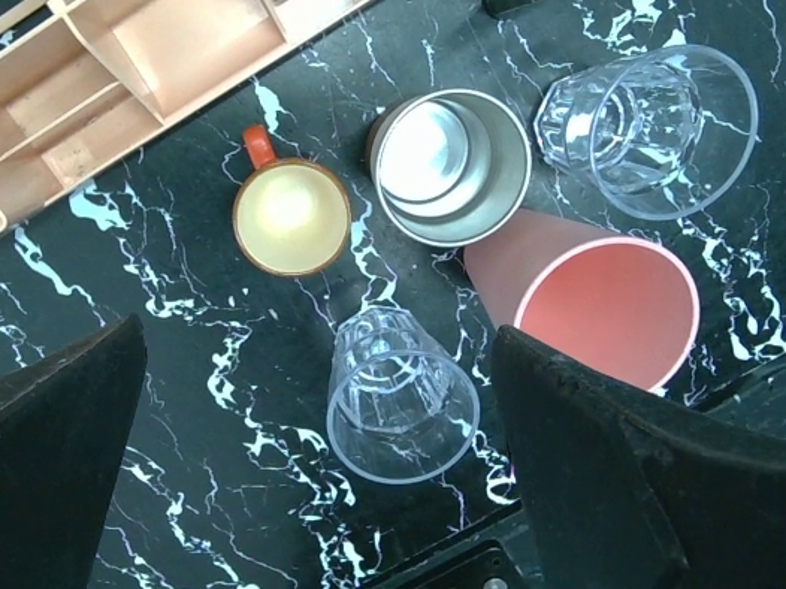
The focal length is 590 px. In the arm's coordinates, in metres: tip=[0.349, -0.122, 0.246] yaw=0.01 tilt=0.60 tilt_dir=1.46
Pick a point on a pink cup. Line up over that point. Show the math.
Pink cup: pixel (605, 298)
Going straight down, the gripper lands at: (293, 202)
Offset right in the picture: about 0.171 m
Offset up in the picture: about -0.052 m
Picture right, in the arm's axes = (cos(yaw), sin(yaw)) = (cos(0.01), sin(0.01)) = (1.000, 0.010)
Picture up, in the arm's axes = (-sin(yaw), cos(yaw)) = (-0.010, 1.000)
Move = offset right * picture right + offset up * picture up = 0.171 * (1.000, 0.010) + (-0.052) * (-0.010, 1.000) = (0.172, -0.050) m
New position = tip + move = (0.349, -0.122) + (0.172, -0.050) = (0.521, -0.172) m
Length of the move = sqrt(0.172^2 + (-0.050)^2) = 0.179 m
Already lined up (within 0.02 m)? 0.179 >= 0.02, so no
